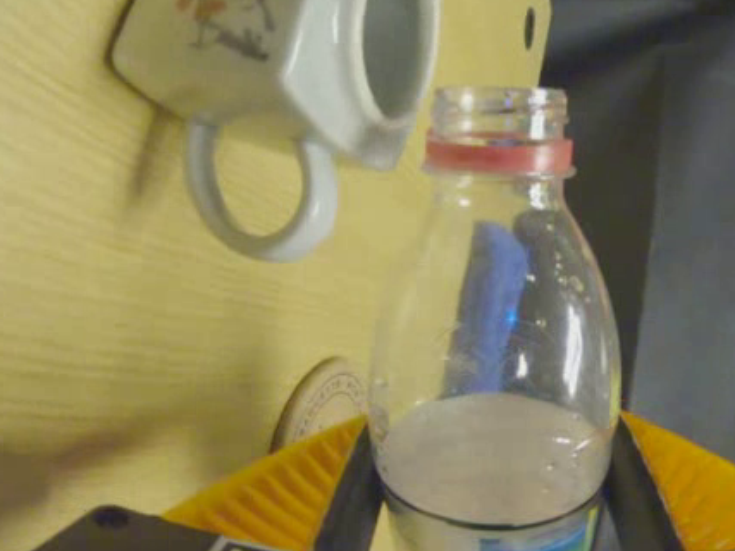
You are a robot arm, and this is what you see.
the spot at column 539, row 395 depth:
10.6 cm
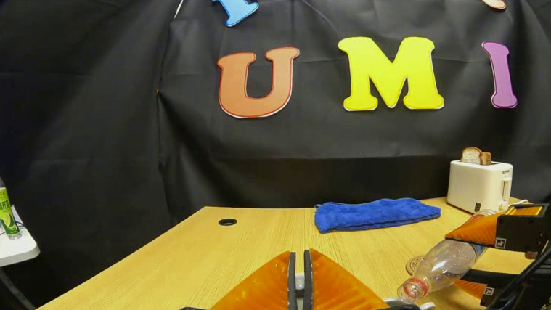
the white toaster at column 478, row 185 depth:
43.2 cm
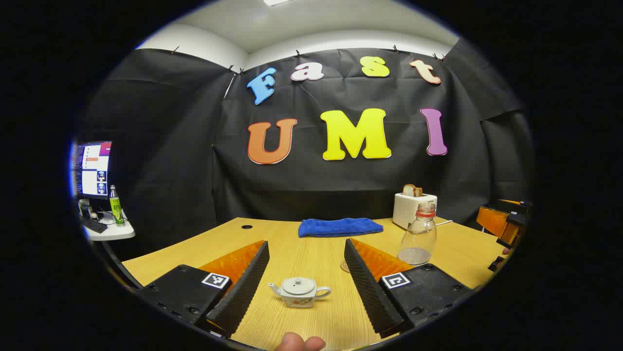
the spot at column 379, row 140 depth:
66.7 cm
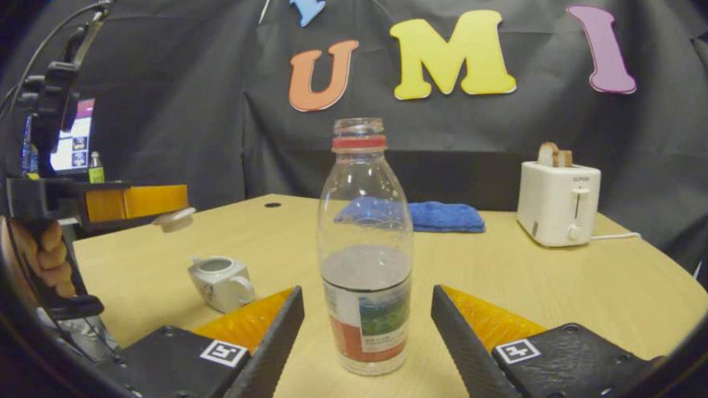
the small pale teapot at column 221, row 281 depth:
25.4 cm
